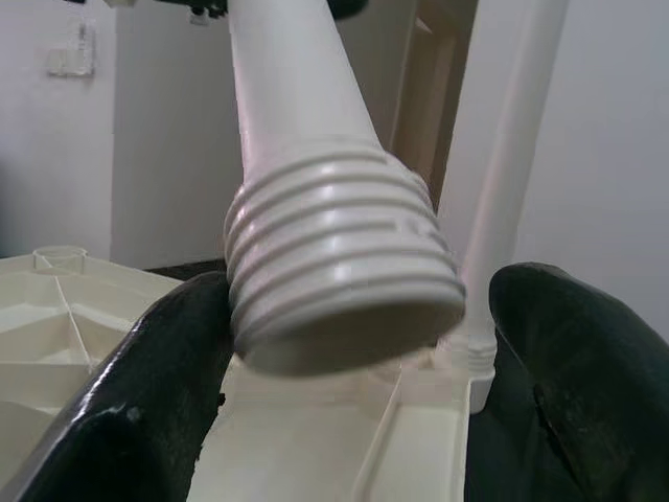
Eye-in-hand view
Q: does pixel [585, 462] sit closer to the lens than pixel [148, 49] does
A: yes
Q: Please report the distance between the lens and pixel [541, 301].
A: 8.0 centimetres
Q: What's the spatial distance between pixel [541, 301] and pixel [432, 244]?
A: 2.4 centimetres
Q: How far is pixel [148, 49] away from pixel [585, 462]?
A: 98.2 centimetres
